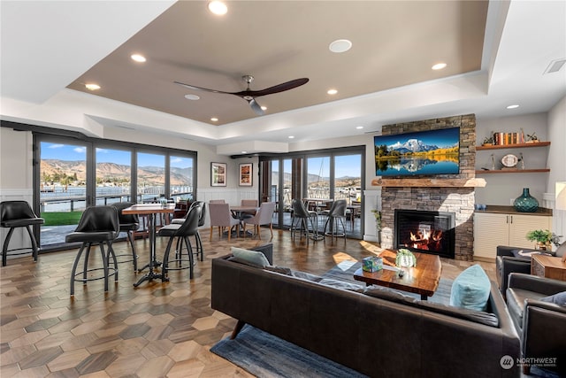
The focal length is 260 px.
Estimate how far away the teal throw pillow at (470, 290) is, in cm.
147.1
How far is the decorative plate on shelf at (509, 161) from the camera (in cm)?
442.6
